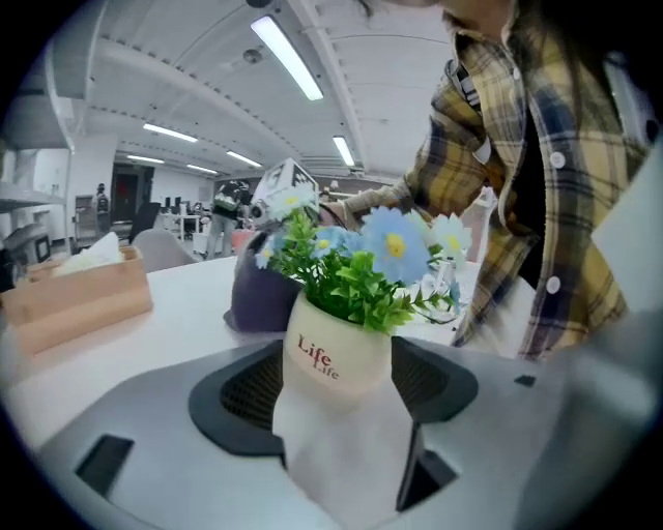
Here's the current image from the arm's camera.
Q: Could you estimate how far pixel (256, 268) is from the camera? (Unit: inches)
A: 6.1 inches.
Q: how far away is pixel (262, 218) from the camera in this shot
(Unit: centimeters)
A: 21.0 centimeters.
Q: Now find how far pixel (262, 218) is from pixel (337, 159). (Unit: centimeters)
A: 456.9 centimeters.
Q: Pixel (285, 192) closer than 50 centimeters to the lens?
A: Yep.
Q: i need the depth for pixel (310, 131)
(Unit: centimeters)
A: 270.1 centimeters.
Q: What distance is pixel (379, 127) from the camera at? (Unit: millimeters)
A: 2232 millimeters.
